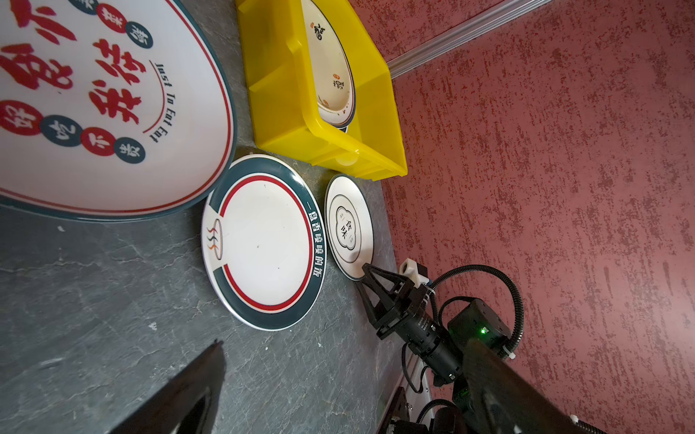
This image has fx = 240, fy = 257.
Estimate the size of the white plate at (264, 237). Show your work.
Real span ≈ 17.4 cm
Edge pixels: (258, 155), (268, 330)
Apparent span = √((268 - 258)² + (330 - 155)²) = 175 px
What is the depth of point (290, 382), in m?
0.278
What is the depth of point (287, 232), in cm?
31.0
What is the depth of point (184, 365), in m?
0.190
